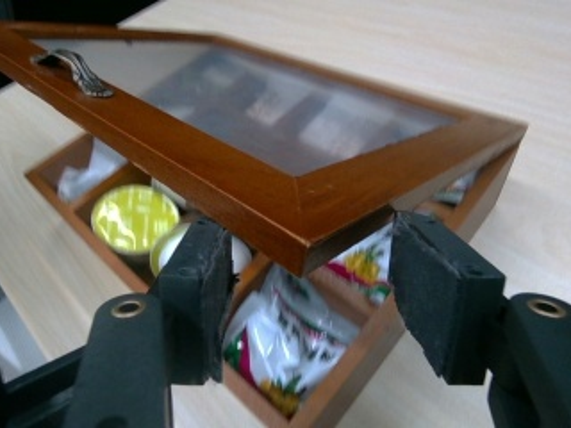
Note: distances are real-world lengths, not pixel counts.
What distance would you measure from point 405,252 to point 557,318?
3.2 cm

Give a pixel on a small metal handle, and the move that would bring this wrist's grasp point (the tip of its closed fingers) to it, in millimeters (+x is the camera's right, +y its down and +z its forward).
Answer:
(79, 72), offset (-94, -67, 50)

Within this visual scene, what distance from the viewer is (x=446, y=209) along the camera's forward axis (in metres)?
0.195

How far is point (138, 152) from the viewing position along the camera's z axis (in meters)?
0.116

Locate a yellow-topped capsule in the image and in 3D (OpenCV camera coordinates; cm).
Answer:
(134,216), at (-9.6, 0.2, 24.5)

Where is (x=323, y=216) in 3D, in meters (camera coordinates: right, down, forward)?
(0.009, 0.001, 0.090)

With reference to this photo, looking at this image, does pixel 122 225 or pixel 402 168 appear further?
pixel 122 225

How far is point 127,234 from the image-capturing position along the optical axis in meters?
0.236

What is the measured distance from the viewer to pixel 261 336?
0.181 meters

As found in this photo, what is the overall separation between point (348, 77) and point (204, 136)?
179 millimetres

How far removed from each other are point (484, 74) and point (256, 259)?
28.1cm

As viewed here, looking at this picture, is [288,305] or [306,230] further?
[288,305]

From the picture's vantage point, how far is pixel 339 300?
179 millimetres

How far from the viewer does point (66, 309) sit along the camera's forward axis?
25.3cm

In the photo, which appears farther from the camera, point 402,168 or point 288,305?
point 288,305

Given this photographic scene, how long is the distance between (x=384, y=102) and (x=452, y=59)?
16.2 centimetres

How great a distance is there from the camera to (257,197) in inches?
3.67

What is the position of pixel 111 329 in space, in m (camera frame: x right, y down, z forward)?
(-0.027, 0.018, 0.060)

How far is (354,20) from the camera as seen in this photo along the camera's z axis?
438mm
